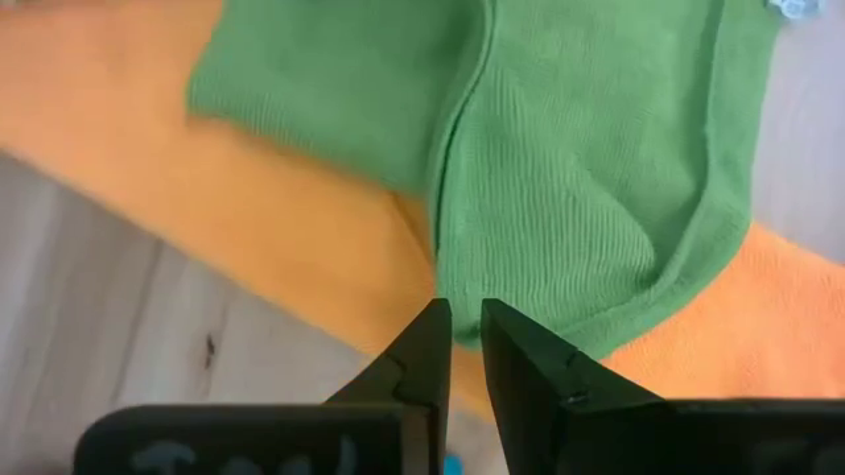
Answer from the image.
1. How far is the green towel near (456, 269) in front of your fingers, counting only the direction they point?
2.4 centimetres
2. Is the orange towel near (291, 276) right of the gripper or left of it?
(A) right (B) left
B
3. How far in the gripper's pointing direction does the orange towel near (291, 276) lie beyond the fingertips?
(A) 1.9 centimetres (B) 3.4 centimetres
B
